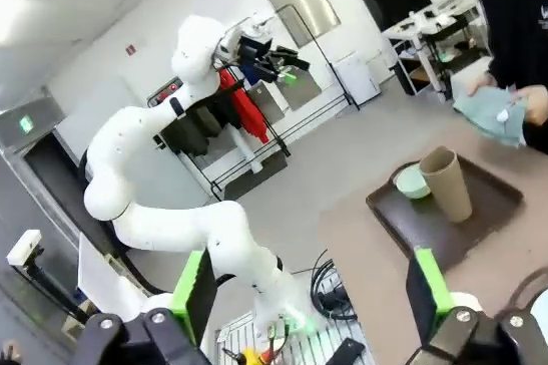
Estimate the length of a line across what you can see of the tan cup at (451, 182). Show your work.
True size ≈ 7.3 cm
Edges: (432, 193), (463, 177)
Size in pixels = sqrt((463 - 432)^2 + (193 - 177)^2) = 35 px
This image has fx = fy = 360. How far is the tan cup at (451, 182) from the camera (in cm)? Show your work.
Distance = focal length * true size / size in pixels = 360 * 7.3 / 35 = 75.1 cm
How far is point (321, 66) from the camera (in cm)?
413.1
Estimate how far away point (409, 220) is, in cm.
88.4
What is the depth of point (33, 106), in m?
3.138
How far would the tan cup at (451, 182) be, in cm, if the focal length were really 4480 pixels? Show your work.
Distance = focal length * true size / size in pixels = 4480 * 7.3 / 35 = 934.4 cm
